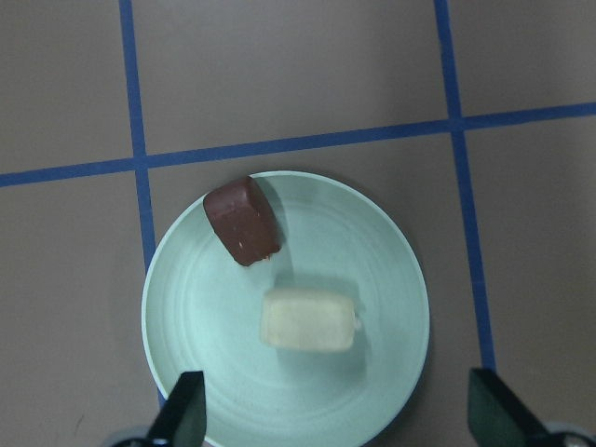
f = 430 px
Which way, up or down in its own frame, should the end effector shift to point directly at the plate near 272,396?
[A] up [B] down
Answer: B
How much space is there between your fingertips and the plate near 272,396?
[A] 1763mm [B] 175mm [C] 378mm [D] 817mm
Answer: B
